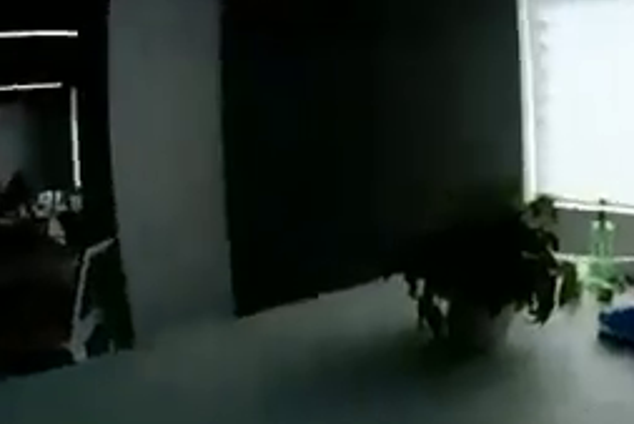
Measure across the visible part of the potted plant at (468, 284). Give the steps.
True size ≈ 30.8 cm
Opposite edges: (416, 307), (556, 247)
Size in pixels = √((556 - 416)² + (307 - 247)²) = 152 px
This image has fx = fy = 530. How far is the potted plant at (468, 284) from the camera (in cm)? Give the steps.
Depth = focal length · true size / size in pixels = 530 · 30.8 / 152 = 107.4 cm
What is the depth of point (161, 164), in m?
2.751
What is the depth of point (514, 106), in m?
2.523
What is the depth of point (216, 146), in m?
3.005
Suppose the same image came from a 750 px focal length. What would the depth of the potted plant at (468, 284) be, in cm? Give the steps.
Depth = focal length · true size / size in pixels = 750 · 30.8 / 152 = 152.0 cm
